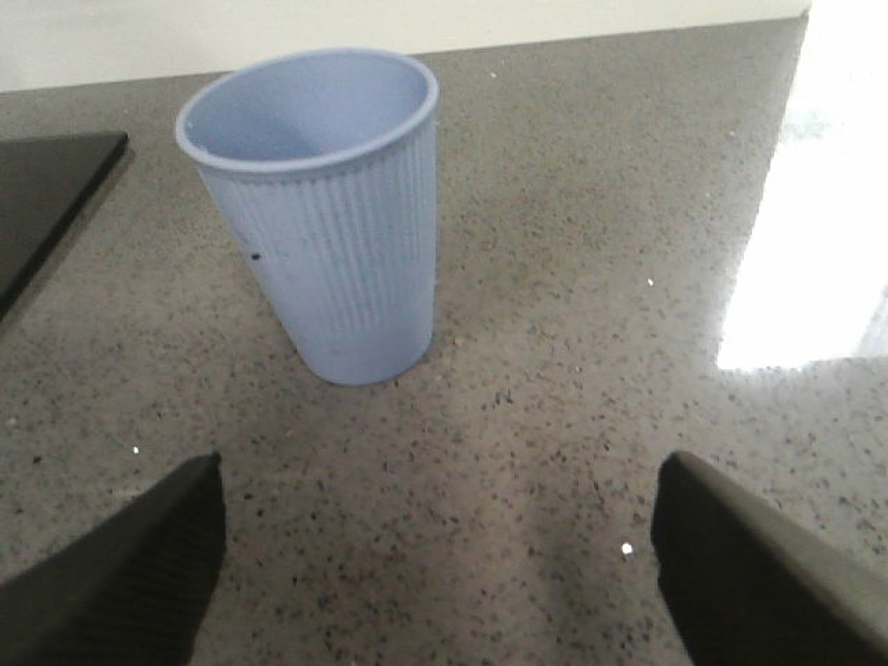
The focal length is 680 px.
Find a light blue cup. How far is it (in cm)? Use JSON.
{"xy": [310, 144], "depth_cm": 26.5}
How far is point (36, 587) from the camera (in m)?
0.075
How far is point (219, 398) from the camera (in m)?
0.270
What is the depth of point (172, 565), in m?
0.095
